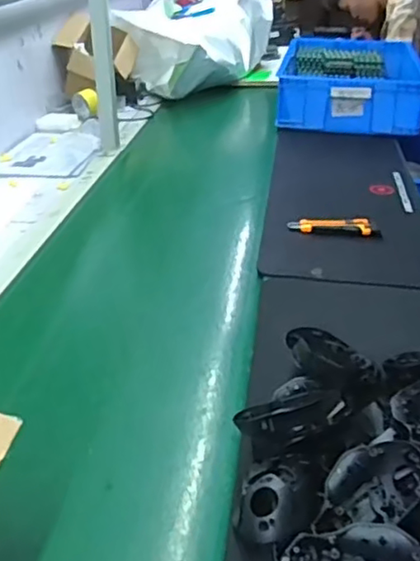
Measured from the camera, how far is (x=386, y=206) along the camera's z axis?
121.2cm

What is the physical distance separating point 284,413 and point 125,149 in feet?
3.601

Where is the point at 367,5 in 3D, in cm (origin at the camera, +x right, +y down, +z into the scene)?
(59.8, -104.5, 231.7)

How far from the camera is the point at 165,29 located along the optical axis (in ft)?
7.239

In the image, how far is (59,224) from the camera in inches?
47.21

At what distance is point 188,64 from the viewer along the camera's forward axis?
1858mm

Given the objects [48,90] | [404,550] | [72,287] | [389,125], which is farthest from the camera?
[48,90]

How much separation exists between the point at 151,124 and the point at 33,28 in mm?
434

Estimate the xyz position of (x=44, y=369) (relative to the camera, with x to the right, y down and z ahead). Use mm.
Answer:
(-212, 114, 793)

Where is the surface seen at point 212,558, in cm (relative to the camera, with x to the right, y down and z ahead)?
(0.2, 24.3, 55.4)

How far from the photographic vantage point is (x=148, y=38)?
2.054 m

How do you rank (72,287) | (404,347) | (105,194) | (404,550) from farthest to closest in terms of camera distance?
(105,194) → (72,287) → (404,347) → (404,550)

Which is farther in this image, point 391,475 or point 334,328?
point 334,328

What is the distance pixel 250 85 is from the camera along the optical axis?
2271 mm

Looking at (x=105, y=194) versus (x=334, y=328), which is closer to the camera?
(x=334, y=328)

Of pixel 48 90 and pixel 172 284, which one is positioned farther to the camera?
pixel 48 90

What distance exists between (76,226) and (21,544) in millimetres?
737

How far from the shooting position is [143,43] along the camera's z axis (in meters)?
2.032

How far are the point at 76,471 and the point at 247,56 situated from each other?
6.249 ft

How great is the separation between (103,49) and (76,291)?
2.362 ft

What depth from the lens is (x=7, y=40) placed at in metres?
1.552

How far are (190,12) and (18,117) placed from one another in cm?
92.8

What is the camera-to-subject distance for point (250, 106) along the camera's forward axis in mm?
2297
